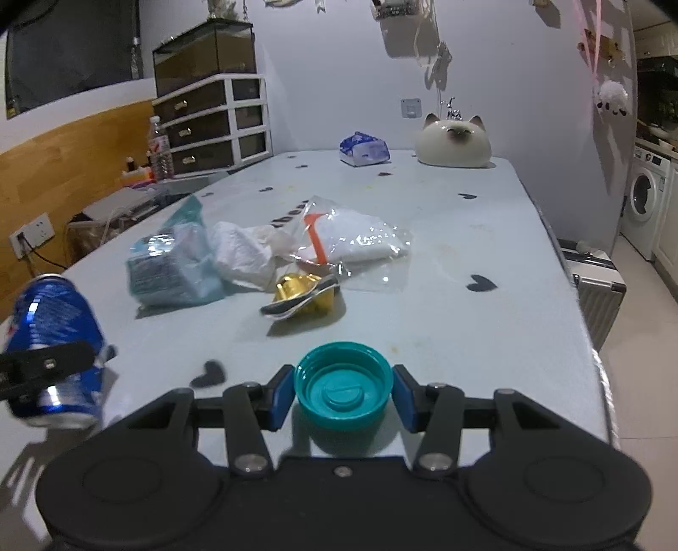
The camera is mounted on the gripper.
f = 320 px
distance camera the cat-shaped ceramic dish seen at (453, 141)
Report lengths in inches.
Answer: 23.0 inches
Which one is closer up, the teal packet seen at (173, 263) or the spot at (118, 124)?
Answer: the teal packet seen at (173, 263)
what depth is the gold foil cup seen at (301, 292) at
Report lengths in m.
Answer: 0.227 metres
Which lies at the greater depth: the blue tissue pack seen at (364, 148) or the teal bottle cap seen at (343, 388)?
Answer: the blue tissue pack
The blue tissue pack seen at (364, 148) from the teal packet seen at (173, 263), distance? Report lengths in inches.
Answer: 20.7 inches
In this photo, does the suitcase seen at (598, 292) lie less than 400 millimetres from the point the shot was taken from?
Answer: no
